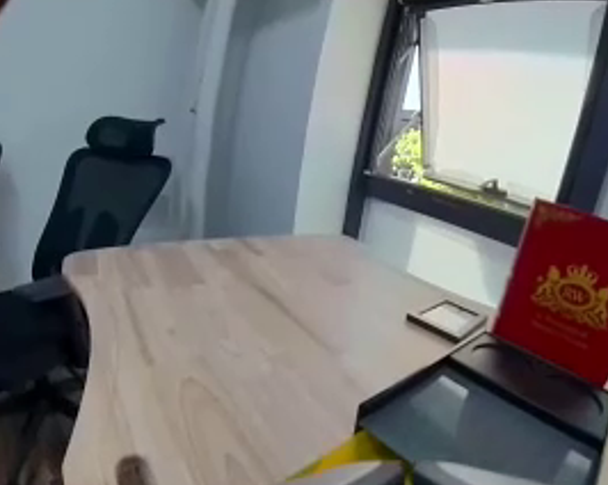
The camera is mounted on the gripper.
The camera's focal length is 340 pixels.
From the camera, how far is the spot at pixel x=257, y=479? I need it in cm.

28

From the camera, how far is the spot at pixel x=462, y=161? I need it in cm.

132

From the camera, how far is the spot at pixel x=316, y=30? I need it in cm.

127

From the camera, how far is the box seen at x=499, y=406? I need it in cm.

29

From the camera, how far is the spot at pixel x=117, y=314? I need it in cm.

54

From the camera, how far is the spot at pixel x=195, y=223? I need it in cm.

191

